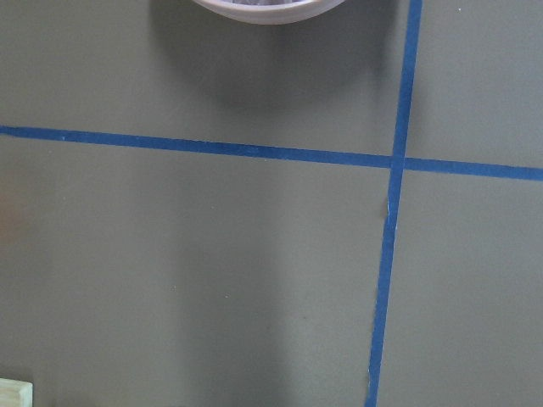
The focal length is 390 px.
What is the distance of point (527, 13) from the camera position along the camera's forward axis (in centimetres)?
30.6

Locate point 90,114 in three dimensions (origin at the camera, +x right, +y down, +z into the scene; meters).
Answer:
(-0.158, -0.076, 0.340)

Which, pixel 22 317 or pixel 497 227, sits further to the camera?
pixel 22 317

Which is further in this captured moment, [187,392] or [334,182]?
[187,392]

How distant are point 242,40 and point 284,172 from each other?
11.5 centimetres

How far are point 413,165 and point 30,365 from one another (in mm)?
386

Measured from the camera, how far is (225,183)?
13.17 inches

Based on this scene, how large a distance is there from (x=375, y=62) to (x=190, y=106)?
6.17 inches

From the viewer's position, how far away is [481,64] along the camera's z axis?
0.311 meters

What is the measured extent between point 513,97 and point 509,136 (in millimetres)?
31

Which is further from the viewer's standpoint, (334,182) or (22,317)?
(22,317)

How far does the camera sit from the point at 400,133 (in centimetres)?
32.0

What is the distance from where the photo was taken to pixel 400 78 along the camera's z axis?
31.7 centimetres

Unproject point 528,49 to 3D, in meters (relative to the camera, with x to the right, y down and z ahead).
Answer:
(0.201, -0.120, 0.307)

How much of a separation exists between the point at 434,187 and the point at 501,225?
0.201ft

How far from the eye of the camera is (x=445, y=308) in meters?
0.327

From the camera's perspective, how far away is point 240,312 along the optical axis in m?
0.341

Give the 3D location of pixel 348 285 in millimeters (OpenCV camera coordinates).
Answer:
(64, 70, 332)

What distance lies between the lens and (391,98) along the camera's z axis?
0.318m

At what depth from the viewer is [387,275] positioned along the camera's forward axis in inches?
12.94

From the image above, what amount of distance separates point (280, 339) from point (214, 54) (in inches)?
9.81
